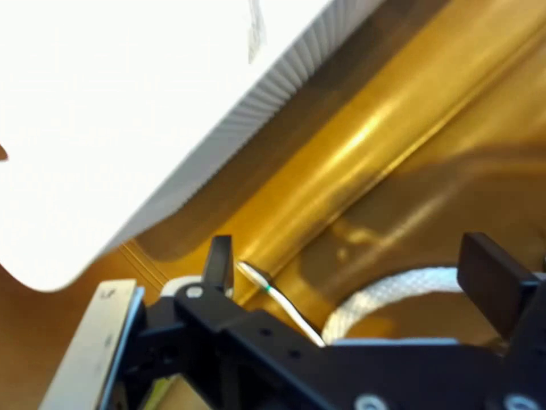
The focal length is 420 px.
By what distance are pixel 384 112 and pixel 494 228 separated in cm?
12.3

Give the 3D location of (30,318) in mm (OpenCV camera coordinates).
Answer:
(-152, 71, 261)

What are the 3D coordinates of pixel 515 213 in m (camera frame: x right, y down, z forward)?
(0.185, 0.007, 0.318)

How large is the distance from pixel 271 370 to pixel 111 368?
1.35 inches

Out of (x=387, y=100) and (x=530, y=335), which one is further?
(x=387, y=100)

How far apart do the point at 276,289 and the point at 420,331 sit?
0.404 ft

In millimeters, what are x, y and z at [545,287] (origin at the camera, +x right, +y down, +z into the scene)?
(73, 22, 111)

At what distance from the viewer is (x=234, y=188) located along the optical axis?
34.8cm

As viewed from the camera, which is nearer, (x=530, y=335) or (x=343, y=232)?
(x=530, y=335)

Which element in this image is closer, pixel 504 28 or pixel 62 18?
pixel 504 28

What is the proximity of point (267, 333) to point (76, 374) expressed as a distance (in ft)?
0.132

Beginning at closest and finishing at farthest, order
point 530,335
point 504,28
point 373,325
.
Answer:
1. point 530,335
2. point 504,28
3. point 373,325

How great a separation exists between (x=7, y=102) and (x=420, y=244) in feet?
1.212

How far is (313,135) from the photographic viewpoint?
0.331m

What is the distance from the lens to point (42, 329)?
10.25 inches

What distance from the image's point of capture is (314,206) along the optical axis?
1.111 feet

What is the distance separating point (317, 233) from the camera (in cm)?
34.4

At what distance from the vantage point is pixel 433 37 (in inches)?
12.04

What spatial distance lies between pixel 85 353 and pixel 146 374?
22 mm

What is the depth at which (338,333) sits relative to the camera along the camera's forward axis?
0.339m

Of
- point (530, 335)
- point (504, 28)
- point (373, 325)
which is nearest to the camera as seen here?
point (530, 335)

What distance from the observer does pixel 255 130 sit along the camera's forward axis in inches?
12.95

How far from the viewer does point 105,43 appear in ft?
1.158
